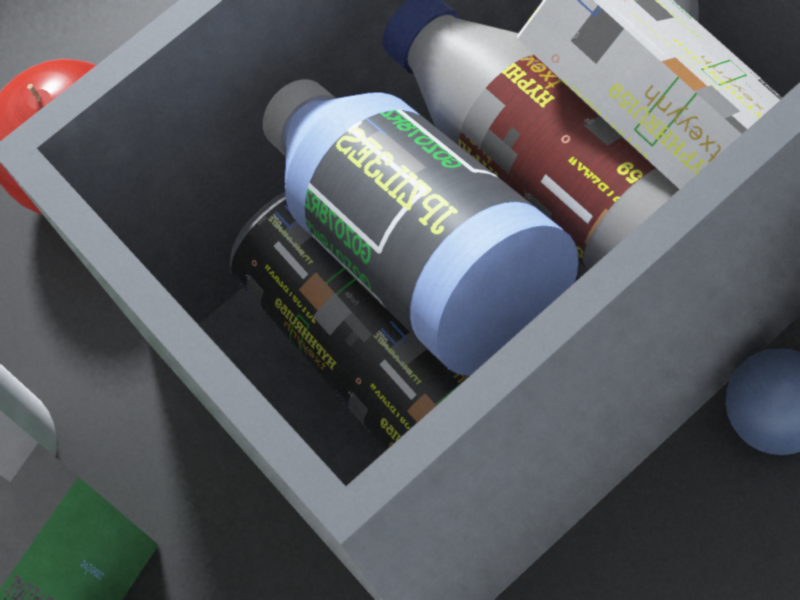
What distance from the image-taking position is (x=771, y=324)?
1.906 ft

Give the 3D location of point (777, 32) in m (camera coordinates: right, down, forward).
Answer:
(0.163, -0.115, 0.604)

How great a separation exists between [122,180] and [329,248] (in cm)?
9.4

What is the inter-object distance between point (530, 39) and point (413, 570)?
189 mm

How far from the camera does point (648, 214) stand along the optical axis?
1.578 feet

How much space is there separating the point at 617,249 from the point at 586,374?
47 millimetres

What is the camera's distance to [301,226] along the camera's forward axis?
0.544 metres

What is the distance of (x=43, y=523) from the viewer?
20.33 inches

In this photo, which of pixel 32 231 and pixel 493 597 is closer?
pixel 493 597

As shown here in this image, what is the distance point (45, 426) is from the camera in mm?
627

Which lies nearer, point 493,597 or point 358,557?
point 358,557

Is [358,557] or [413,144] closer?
[358,557]

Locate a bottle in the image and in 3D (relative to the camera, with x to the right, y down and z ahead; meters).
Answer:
(418, 221), at (0.006, -0.026, 0.465)

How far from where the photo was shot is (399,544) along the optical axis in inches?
17.71

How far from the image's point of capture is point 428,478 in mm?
428

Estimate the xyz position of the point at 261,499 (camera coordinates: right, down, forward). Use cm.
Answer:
(-6.0, 8.7, 60.8)

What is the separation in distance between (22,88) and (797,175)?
35.4 centimetres

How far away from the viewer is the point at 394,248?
46.9 centimetres
